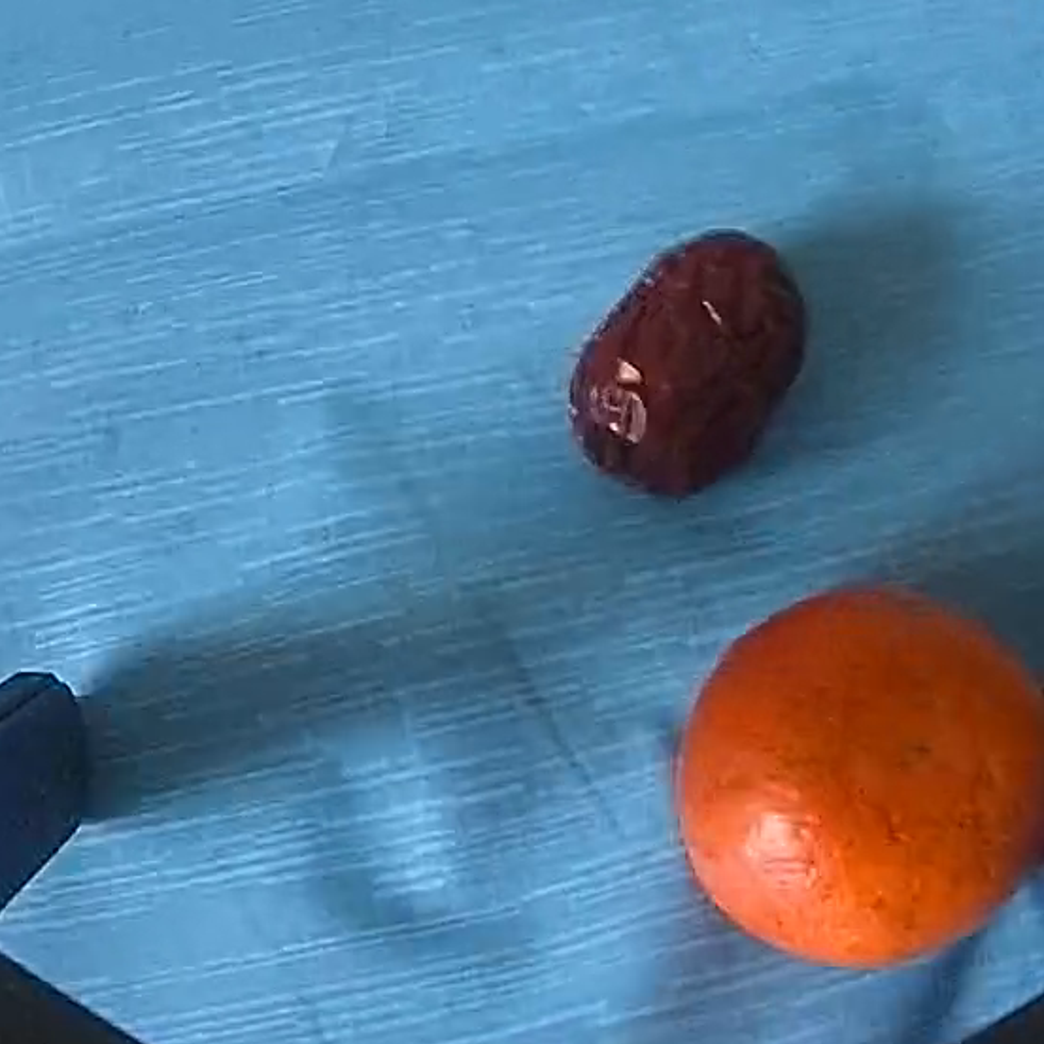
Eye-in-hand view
For my lab report, what is the width of the orange at 873,767?
A: 21mm
B: 34mm
B
I'd like the distance from the camera to the orange at 873,767.
A: 56mm
B: 113mm
B
